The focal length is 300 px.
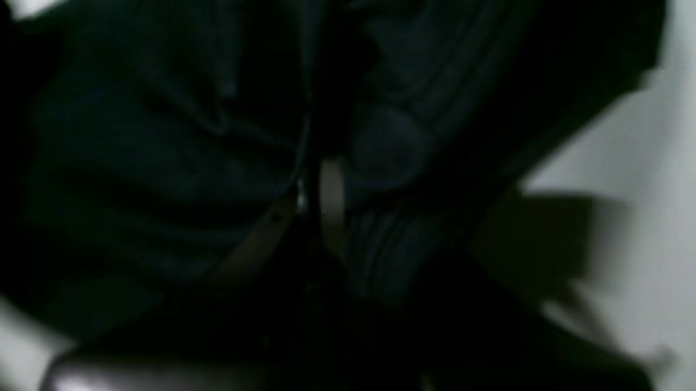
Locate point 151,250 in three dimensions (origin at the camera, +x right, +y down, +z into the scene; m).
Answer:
(-0.083, 0.023, 0.125)

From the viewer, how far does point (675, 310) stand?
78 millimetres

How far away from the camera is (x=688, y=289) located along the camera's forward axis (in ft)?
0.252

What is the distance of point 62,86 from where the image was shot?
136 mm

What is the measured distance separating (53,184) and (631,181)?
0.219 meters

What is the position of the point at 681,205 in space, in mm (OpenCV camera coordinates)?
(86, 2, 75)

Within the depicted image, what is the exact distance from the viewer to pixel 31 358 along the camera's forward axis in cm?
15.3

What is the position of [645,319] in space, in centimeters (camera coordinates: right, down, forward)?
(8.2, 3.4, 8.1)

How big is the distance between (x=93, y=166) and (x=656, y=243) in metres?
0.207

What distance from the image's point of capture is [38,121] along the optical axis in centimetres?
13.6

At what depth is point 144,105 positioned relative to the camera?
0.435ft

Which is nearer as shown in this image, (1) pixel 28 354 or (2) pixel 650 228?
(2) pixel 650 228

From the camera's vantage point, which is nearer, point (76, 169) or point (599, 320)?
point (599, 320)

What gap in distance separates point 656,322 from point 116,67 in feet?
0.712

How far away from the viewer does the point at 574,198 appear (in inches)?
3.32

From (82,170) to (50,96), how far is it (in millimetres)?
38

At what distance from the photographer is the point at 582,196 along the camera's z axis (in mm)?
84

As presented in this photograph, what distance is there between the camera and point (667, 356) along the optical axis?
80mm

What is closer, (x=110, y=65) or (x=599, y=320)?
(x=599, y=320)

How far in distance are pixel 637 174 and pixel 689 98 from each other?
21 mm
